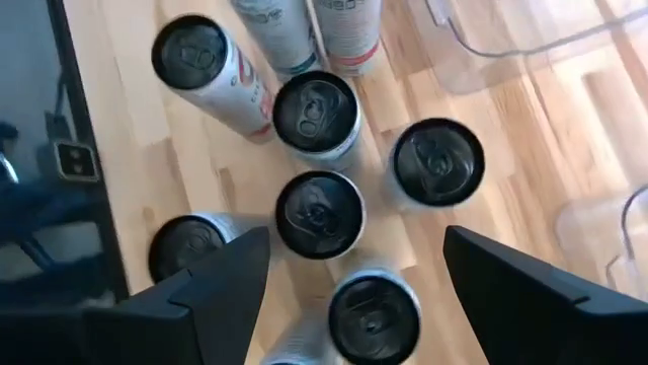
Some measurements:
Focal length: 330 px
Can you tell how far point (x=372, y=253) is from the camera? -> about 34.3 centimeters
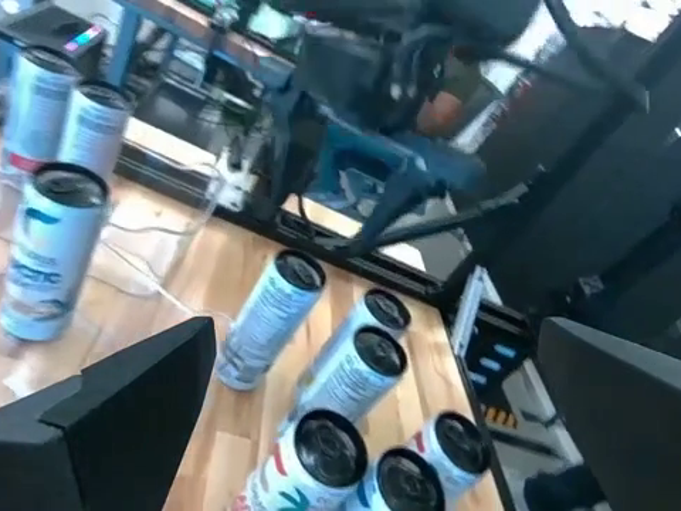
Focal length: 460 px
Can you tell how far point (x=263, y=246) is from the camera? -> about 69.8 centimeters
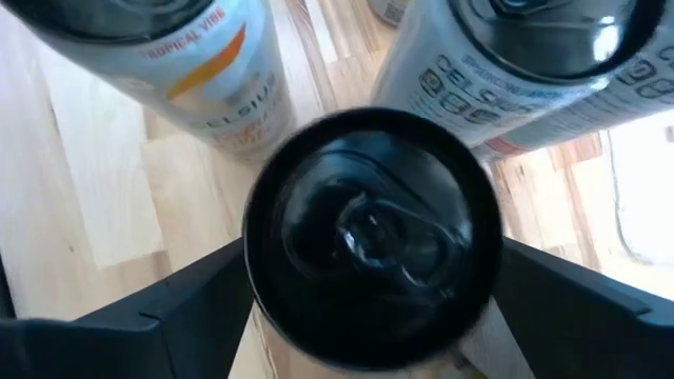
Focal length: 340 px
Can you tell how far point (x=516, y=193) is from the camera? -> about 23.4 centimeters
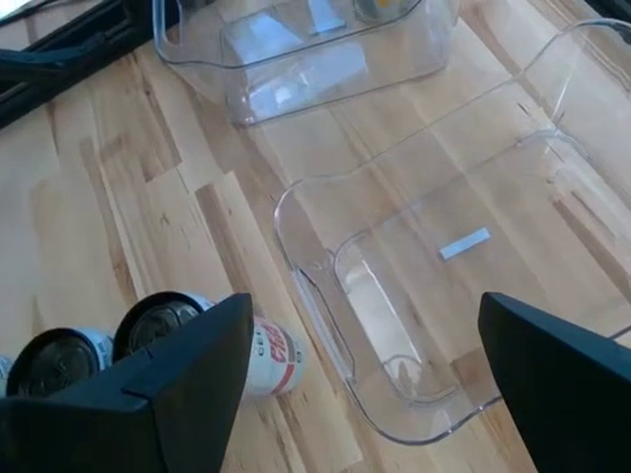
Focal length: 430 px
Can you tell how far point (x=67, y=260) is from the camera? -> about 43.7 centimeters
